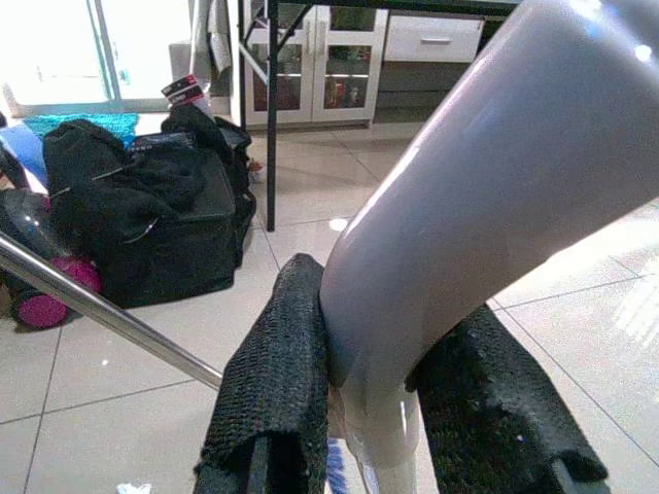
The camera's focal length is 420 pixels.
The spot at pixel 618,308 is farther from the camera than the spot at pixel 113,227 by 9.9 inches.
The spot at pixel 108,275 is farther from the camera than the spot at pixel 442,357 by 34.7 inches.
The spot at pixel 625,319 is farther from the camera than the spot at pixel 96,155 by 5.9 inches.
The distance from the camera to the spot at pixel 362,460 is 4.4 inches.
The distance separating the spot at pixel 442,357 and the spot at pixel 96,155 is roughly 41.0 inches.
